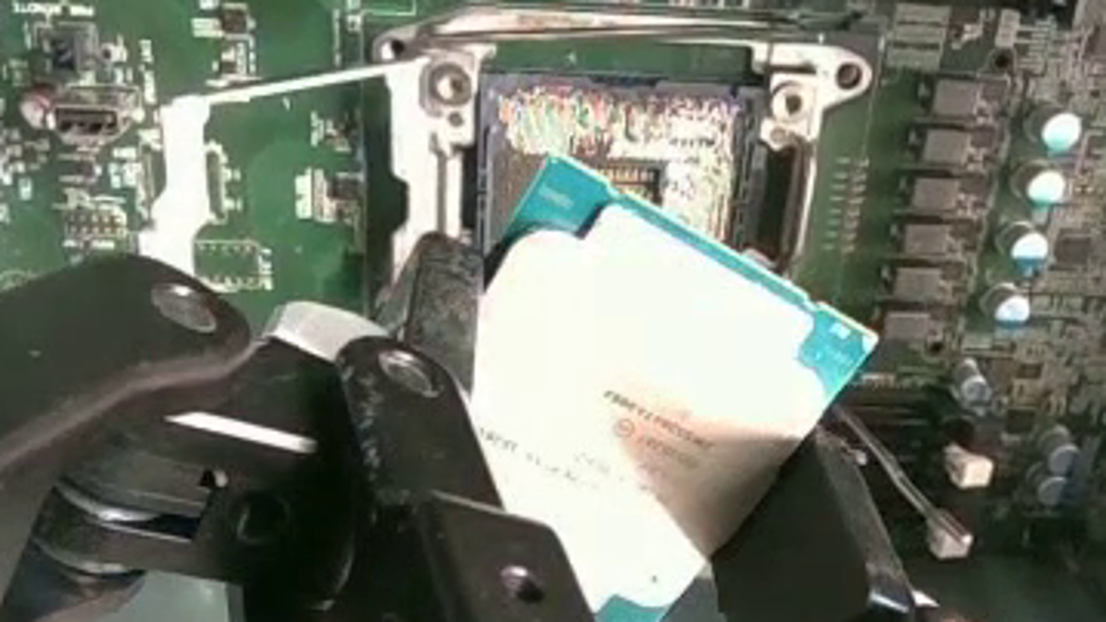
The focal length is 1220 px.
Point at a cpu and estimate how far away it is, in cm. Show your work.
Location: (642, 407)
Edges: (483, 294), (760, 495)
Apparent span = √((760 − 483)² + (495 − 294)²) = 342 px
Actual span ≈ 4.1 cm
Distance = focal length × actual span ÷ apparent span = 1220 × 4.1 ÷ 342 = 14.6 cm
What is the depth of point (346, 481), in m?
0.105
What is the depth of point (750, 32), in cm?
25.0
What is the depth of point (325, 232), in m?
0.272
